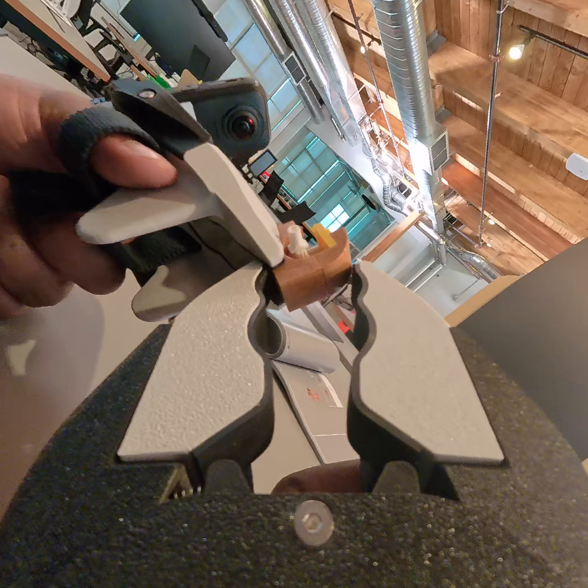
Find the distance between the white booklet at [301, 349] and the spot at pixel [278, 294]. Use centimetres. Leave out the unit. 27.3
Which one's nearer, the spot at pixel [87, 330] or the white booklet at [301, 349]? spot at pixel [87, 330]
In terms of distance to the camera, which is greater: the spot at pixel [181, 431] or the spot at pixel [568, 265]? spot at pixel [568, 265]
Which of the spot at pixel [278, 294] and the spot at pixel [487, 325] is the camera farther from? spot at pixel [487, 325]
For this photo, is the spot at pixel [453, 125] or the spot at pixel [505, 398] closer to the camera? spot at pixel [505, 398]
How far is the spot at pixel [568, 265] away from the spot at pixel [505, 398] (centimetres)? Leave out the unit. 81.3
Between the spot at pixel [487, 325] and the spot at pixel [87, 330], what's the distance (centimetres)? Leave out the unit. 67.7
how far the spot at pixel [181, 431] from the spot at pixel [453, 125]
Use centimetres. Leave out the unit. 588.2
